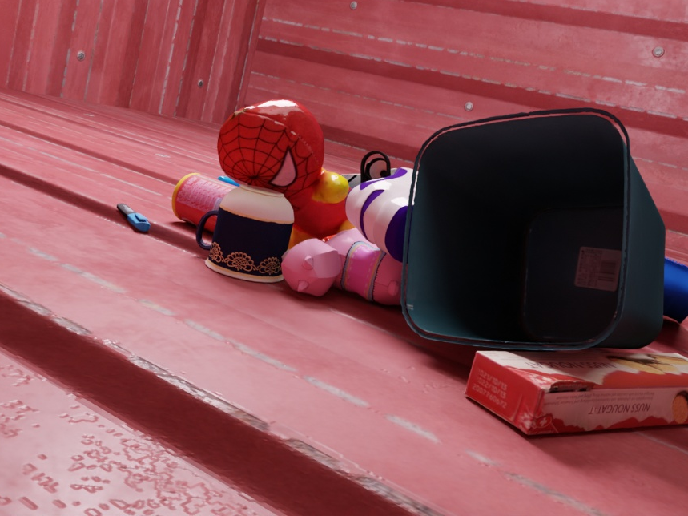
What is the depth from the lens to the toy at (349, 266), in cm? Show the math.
Opposite edges: (283, 257), (401, 272)
True span across the line of sight ≈ 12.7 cm
Apparent span = sqrt((401 - 283)^2 + (272 - 257)^2) = 119 px
Focal length ≈ 730 px
Depth = focal length * true span / apparent span = 730 * 12.7 / 119 = 77.9 cm
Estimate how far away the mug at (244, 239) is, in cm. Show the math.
Opposite edges: (245, 184), (245, 280)
True span across the line of sight ≈ 10.4 cm
Apparent span = 280 - 184 = 96 px
Depth = focal length * true span / apparent span = 730 * 10.4 / 96 = 79.1 cm
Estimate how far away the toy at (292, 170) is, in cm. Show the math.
Opposite edges: (253, 105), (321, 238)
True span across the line of sight ≈ 17.4 cm
Apparent span = sqrt((321 - 253)^2 + (238 - 105)^2) = 149 px
Depth = focal length * true span / apparent span = 730 * 17.4 / 149 = 85.2 cm
